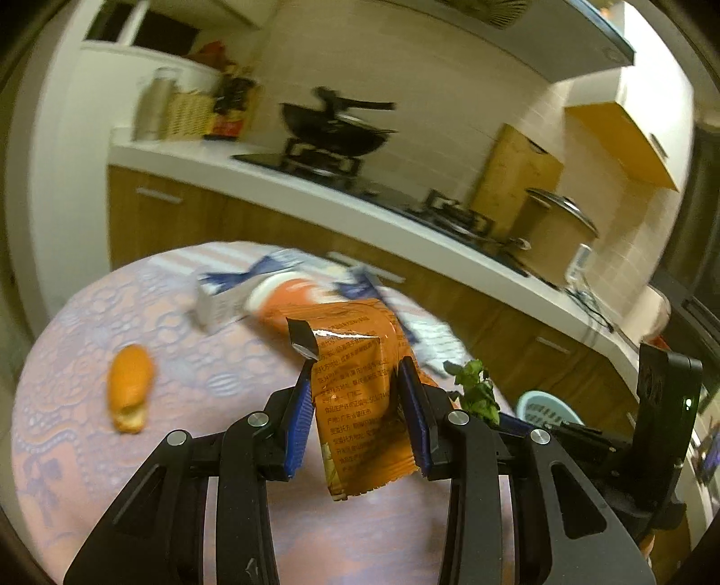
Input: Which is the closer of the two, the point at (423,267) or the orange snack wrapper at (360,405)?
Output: orange snack wrapper at (360,405)
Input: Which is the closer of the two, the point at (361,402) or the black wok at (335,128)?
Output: point at (361,402)
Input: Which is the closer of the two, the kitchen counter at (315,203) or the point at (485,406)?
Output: point at (485,406)
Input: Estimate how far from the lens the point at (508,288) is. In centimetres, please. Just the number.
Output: 48.7
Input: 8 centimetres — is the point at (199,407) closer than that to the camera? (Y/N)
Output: N
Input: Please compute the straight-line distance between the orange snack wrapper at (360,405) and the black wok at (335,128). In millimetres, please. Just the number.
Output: 611
